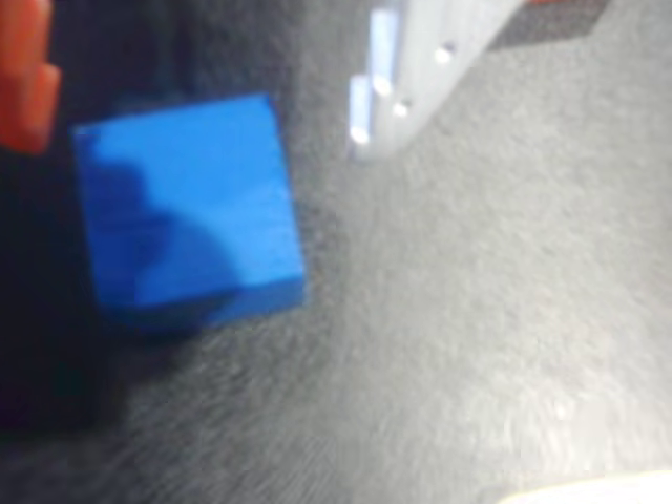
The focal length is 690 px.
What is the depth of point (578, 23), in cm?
14.7
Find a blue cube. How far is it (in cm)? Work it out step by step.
Location: (192, 233)
Edges: (87, 234), (291, 200)
Apparent size = sqrt((291 - 87)^2 + (234 - 200)^2) = 207 px
Real size ≈ 3.2 cm
Depth = focal length * real size / apparent size = 690 * 3.2 / 207 = 10.7 cm
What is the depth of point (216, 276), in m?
0.105
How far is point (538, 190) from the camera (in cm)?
13.9
